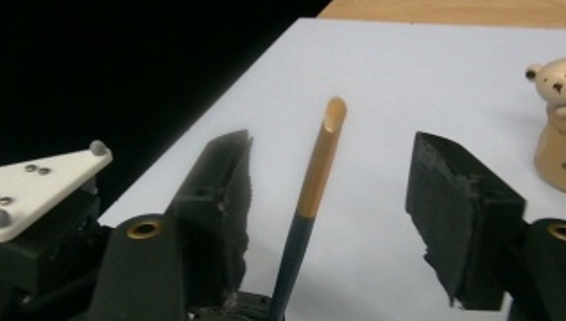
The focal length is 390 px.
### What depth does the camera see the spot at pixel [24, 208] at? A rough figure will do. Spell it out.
one hundred fifty-three millimetres

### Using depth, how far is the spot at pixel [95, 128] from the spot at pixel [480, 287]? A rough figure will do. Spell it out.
nine hundred seventy-three millimetres

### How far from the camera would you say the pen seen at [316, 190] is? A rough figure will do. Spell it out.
one hundred twenty-seven millimetres

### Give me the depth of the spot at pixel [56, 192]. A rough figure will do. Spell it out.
one hundred sixty-one millimetres

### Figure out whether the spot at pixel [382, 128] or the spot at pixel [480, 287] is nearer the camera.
the spot at pixel [480, 287]

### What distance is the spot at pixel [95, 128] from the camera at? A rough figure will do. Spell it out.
nine hundred seventeen millimetres

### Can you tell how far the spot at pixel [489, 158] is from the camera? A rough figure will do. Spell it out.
three hundred two millimetres

